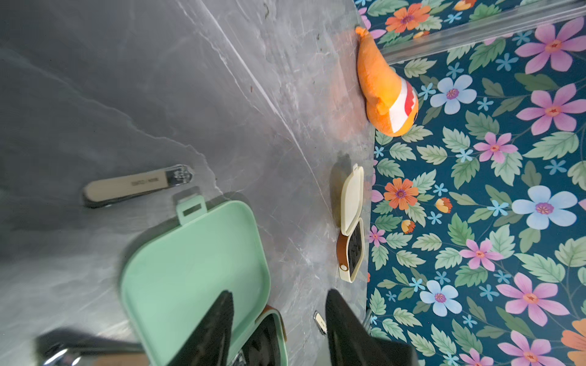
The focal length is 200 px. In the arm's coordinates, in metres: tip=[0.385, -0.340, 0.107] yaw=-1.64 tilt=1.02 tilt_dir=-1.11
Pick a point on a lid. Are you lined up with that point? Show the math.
Lid: at (352, 188)
Where the gripper would land if it went straight down: (183, 258)
Offset right in the picture ≈ 0.294 m
Offset up in the picture ≈ 0.037 m
Picture right, in the arm's axes = (cos(yaw), sin(yaw)) = (cos(-1.64), sin(-1.64)) = (-0.069, -0.998)
Picture up, in the arm's axes = (-sin(yaw), cos(yaw)) = (0.998, -0.069)
Move = offset right · picture right + offset up · picture up = 0.294 · (-0.069, -0.998) + 0.037 · (0.998, -0.069) = (0.017, -0.296) m
Target = tip + move = (0.385, -0.340) + (0.017, -0.296) = (0.402, -0.636) m
Length of the move = √(0.017² + (-0.296)²) = 0.296 m
Lined up (within 0.02 m)? 0.296 ≥ 0.02, so no
